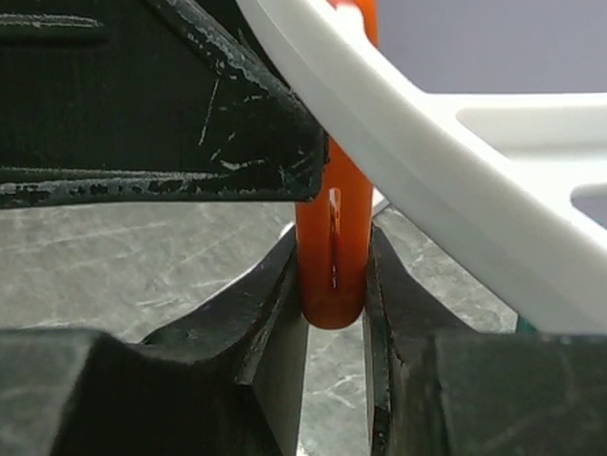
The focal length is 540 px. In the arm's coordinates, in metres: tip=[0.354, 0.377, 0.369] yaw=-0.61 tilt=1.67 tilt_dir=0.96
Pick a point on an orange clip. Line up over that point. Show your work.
Orange clip: pixel (334, 223)
Spot straight below the gripper: below the picture
Offset right in the picture ≈ 0.000 m
Offset up in the picture ≈ -0.022 m (measured parallel to the ground, though from here the point appears above the landing spot)
Picture right, in the arm's axes = (cos(yaw), sin(yaw)) = (cos(-0.61), sin(-0.61)) = (0.820, -0.573)
Picture up, in the arm's axes = (-sin(yaw), cos(yaw)) = (0.573, 0.820)
Move = offset right × picture right + offset up × picture up = 0.000 × (0.820, -0.573) + (-0.022) × (0.573, 0.820) = (-0.013, -0.018) m
Target = tip + move = (0.354, 0.377) + (-0.013, -0.018) = (0.341, 0.359) m
Length of the move = √((-0.013)² + (-0.018)²) = 0.022 m
Lined up already (within 0.02 m)? 0.022 ≥ 0.02, so no
